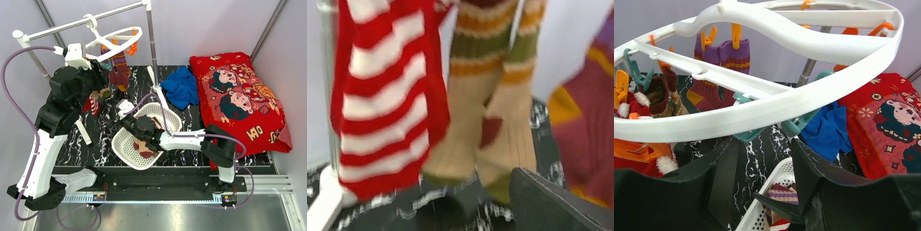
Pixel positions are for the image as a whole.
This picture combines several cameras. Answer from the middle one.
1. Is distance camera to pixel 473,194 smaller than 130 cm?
yes
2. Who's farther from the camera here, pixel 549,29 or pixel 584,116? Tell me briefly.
Pixel 549,29 is deeper.
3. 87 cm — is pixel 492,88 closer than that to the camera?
yes
